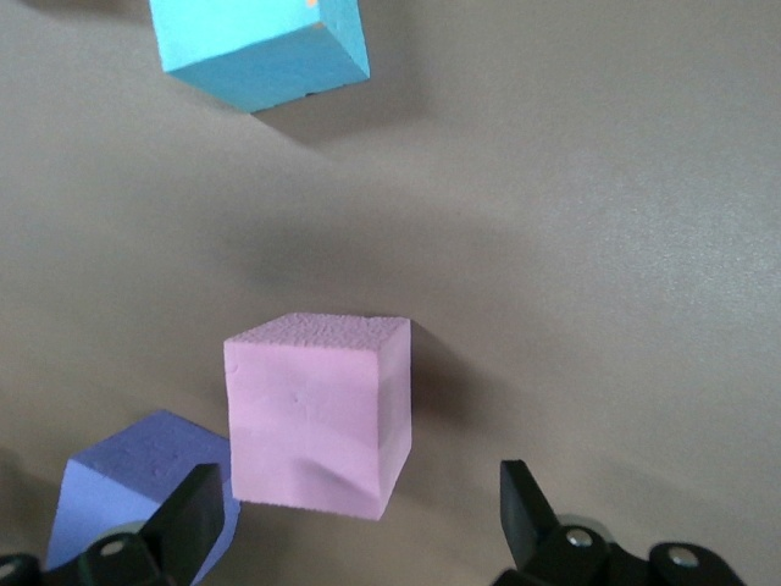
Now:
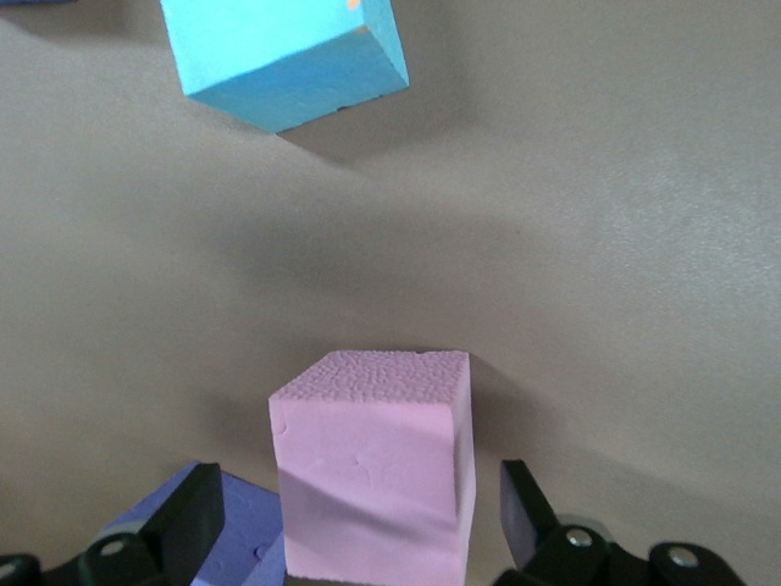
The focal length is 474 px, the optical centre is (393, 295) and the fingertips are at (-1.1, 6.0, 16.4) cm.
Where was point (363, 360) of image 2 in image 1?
[314, 320]
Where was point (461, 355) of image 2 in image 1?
[402, 320]
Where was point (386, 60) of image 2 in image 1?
[344, 53]
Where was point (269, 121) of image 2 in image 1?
[243, 101]
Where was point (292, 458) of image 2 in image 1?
[241, 394]
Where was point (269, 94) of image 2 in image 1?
[240, 76]
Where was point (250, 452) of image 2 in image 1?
[210, 402]
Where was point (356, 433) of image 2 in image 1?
[297, 373]
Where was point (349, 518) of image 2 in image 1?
[287, 448]
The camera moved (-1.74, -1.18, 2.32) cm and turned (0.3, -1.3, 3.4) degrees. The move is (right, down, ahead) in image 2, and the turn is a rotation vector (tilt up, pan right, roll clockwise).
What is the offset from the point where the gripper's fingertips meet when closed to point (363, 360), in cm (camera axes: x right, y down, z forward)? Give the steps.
In image 1: (314, 320)
Lens distortion: small
Corrected for the turn = (314, 320) rotated by (-0.3, 1.3, -3.4) degrees = (327, 327)
Shift in x = 327 - 363 = -36 px
Pixels from centre = 327 - 393 = -66 px
Depth = (focal length * move right - pixels from centre * move ahead) / shift = (474 * (-1.74) - (-66) * 2.32) / (-36) = (-824.76 - (-153.12)) / (-36) = -671.64 / (-36) = 18.7 cm
Right of the camera = (x - centre x) * depth / focal length = (363 - 393) * 18.7 / 474 = -1.2 cm
Down from the camera = (y - centre y) * depth / focal length = (360 - 295) * 18.7 / 474 = 2.6 cm
Offset = (right, down, depth) - fingertips = (-1.2, 2.6, 18.7) - (-1.1, 6.0, 16.4) = (-0.1, -3.4, 2.3) cm
Between the fingers? no
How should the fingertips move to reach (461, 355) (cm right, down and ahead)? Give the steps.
In image 1: (402, 320)
Lens distortion: small
Corrected for the turn = (402, 320) rotated by (-0.3, 1.3, -3.4) degrees = (414, 322)
Shift in x = 414 - 461 = -47 px
Pixels from centre = 414 - 393 = 21 px
Depth = (focal length * move right - pixels from centre * move ahead) / shift = (474 * (-1.74) - 21 * 2.32) / (-47) = (-824.76 - 48.72) / (-47) = -873.48 / (-47) = 18.6 cm
Right of the camera = (x - centre x) * depth / focal length = (461 - 393) * 18.6 / 474 = 2.7 cm
Down from the camera = (y - centre y) * depth / focal length = (355 - 295) * 18.6 / 474 = 2.4 cm
Offset = (right, down, depth) - fingertips = (2.7, 2.4, 18.6) - (-1.1, 6.0, 16.4) = (3.8, -3.6, 2.2) cm
Between the fingers? no
